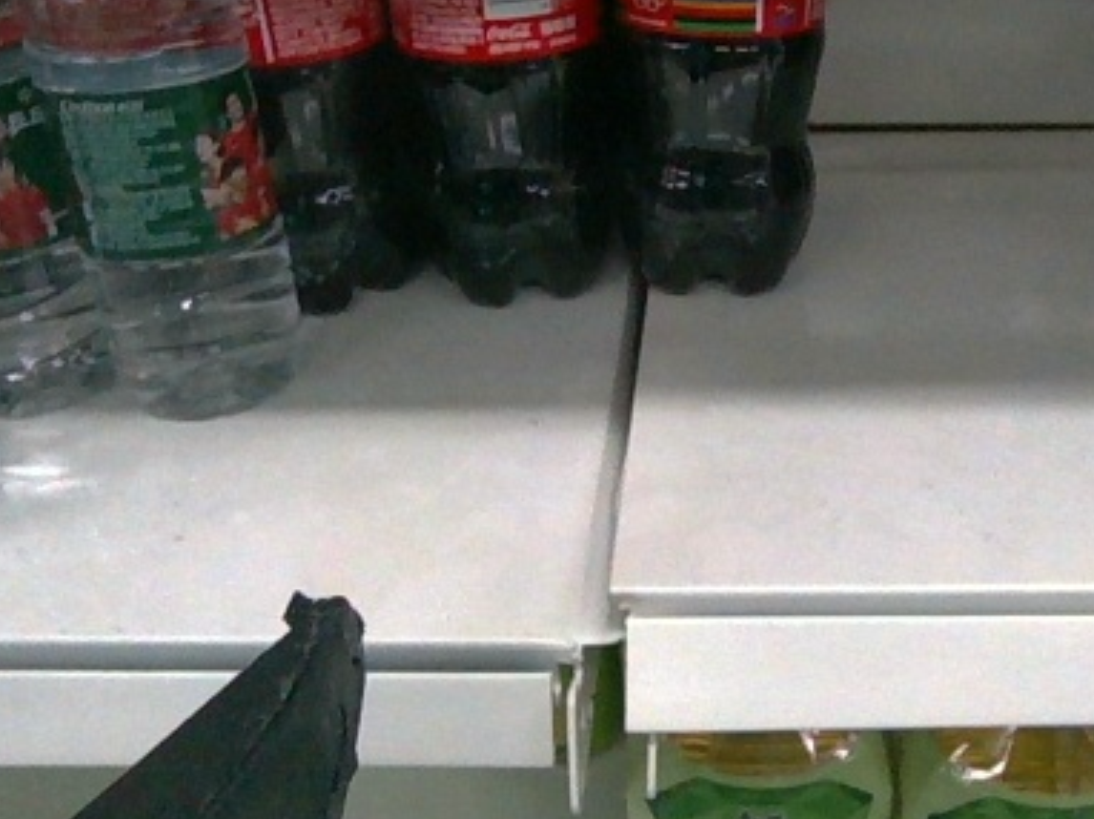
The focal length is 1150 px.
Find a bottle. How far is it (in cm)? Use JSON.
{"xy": [136, 41], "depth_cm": 32.3}
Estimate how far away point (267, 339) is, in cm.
38.5
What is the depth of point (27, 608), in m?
0.307
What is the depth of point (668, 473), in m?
0.343
